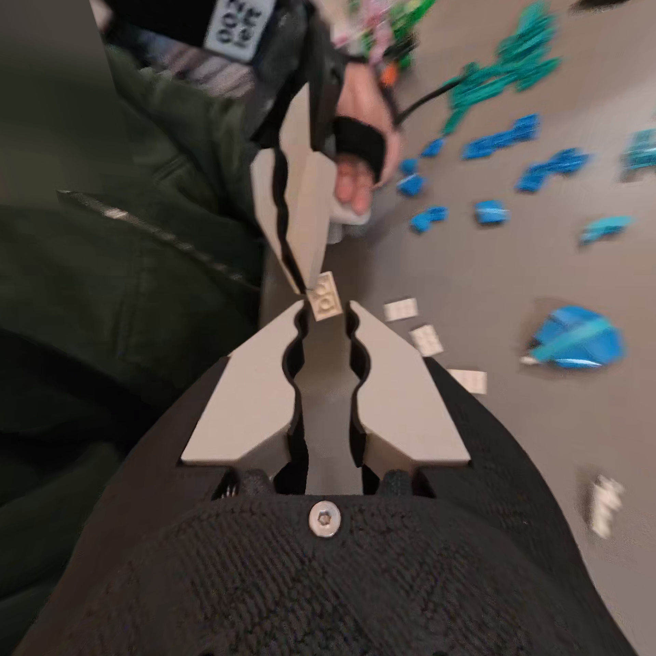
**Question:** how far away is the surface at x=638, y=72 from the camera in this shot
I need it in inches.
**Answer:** Approximately 8.6 inches.

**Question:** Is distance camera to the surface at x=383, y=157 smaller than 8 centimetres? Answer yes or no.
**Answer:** no

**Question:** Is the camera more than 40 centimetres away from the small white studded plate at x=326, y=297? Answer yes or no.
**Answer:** no

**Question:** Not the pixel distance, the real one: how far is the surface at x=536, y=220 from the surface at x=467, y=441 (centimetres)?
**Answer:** The distance is about 23.2 centimetres.

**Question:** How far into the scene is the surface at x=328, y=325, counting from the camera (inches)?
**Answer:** 11.0 inches, roughly.

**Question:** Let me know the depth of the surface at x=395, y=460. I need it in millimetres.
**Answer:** I'd estimate 66 millimetres.

